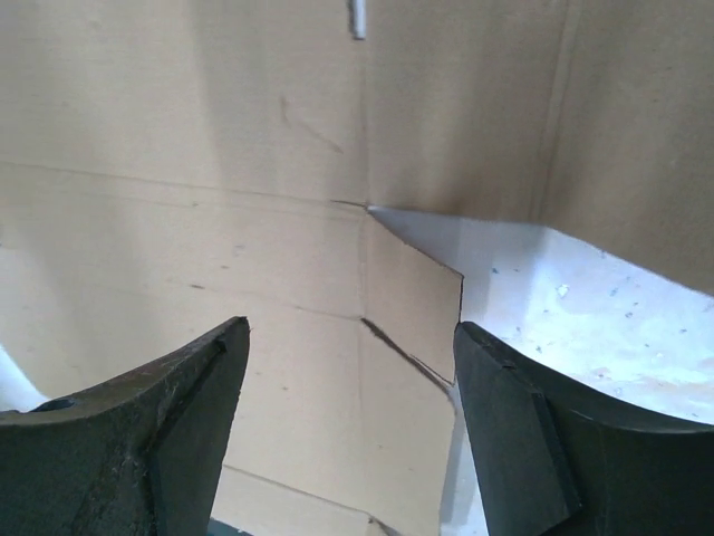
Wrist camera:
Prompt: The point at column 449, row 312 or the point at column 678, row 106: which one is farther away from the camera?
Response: point at column 449, row 312

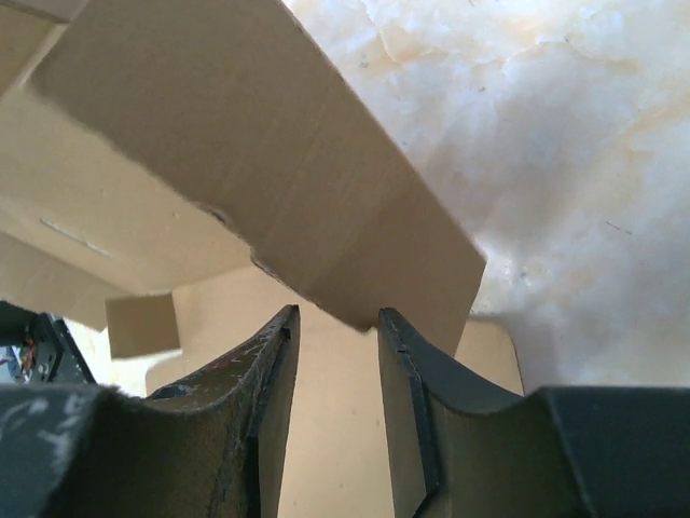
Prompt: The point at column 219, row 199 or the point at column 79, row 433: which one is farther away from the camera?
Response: point at column 219, row 199

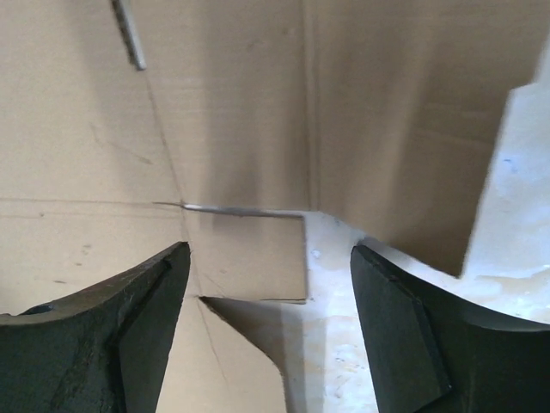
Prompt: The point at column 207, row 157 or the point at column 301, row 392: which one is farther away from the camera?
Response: point at column 301, row 392

